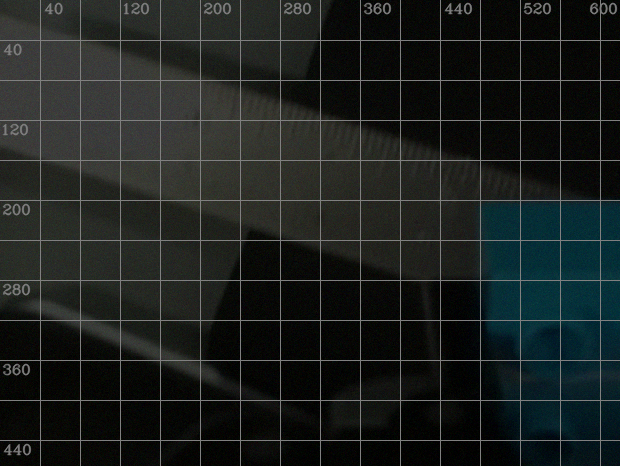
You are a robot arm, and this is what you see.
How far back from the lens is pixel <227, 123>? 237 millimeters
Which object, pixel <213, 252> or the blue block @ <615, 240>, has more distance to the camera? Pixel <213, 252>
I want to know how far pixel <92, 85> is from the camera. 241 millimeters
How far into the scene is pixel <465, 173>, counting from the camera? 232 millimeters
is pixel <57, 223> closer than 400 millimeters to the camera Yes
